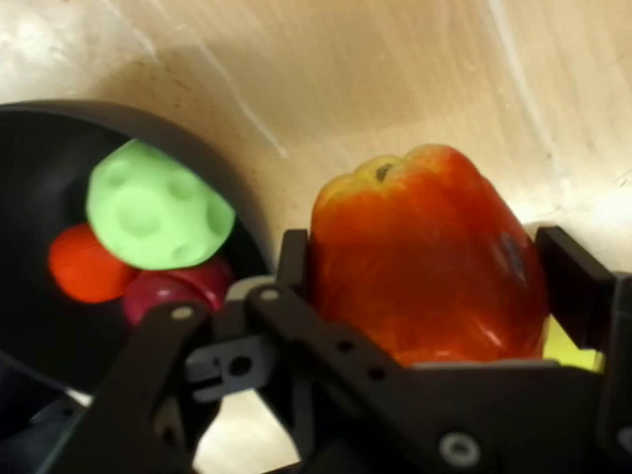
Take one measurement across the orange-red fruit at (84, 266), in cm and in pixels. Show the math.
True span ≈ 4.4 cm
Opposite edges: (55, 239), (118, 298)
Span in the image = sqrt((118 - 55)^2 + (298 - 239)^2) = 86 px
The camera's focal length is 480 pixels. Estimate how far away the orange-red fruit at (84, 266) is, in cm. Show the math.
Depth = focal length * true span / span in the image = 480 * 4.4 / 86 = 24.6 cm
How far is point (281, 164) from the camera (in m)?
0.26
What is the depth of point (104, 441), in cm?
7.4
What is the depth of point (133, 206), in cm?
20.7
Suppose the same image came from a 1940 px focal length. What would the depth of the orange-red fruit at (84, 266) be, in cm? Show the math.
Depth = focal length * true span / span in the image = 1940 * 4.4 / 86 = 99.3 cm
